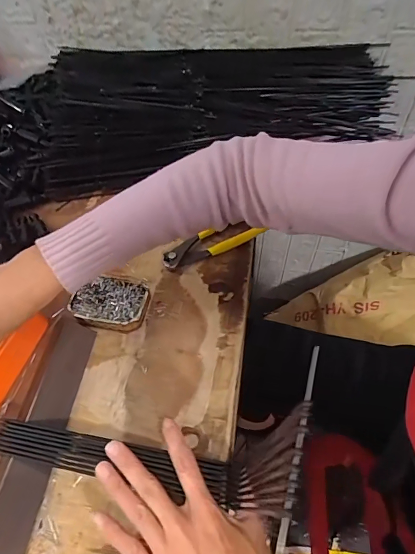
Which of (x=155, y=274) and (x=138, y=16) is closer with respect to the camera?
(x=155, y=274)

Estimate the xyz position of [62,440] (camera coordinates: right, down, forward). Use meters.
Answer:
(-0.133, 0.149, 0.333)

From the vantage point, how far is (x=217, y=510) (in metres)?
0.30

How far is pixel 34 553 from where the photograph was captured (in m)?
0.31

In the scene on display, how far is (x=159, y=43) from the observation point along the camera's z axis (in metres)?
0.63

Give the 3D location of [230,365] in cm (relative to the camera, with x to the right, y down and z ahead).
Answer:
(2.4, 9.4, 38.8)

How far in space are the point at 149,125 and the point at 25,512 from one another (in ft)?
1.64

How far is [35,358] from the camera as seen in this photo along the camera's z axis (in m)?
0.41

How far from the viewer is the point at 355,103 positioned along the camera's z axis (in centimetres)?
57.9

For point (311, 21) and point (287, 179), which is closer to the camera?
point (287, 179)

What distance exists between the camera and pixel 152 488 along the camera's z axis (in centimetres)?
30.5

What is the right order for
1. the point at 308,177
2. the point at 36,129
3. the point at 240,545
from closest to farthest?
the point at 240,545, the point at 308,177, the point at 36,129

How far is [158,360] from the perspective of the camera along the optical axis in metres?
0.40

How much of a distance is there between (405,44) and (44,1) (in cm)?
59.9

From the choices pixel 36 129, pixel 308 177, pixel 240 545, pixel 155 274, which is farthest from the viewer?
pixel 36 129

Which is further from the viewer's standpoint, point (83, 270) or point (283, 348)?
point (283, 348)

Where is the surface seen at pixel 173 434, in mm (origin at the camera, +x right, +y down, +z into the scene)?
(-31, 145, 336)

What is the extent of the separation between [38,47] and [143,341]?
594 millimetres

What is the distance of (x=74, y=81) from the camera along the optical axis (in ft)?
1.81

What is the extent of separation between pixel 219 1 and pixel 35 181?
1.265 feet

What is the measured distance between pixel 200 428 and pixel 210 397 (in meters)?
0.03

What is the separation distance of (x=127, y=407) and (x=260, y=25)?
590mm

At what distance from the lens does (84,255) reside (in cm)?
32.5
